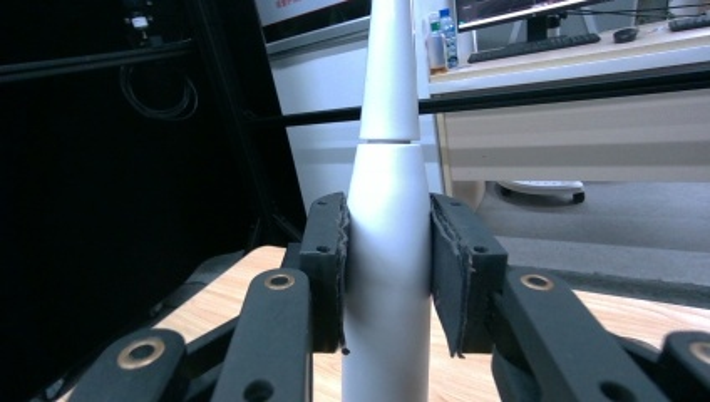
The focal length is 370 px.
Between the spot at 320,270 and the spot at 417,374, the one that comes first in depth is the spot at 320,270.
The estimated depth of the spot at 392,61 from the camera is 9.3 cm.
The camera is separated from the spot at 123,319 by 117.9 cm.
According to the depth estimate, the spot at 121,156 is 115.8 cm from the camera.
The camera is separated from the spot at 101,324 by 112.3 cm.
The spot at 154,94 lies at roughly 123.7 cm from the camera.
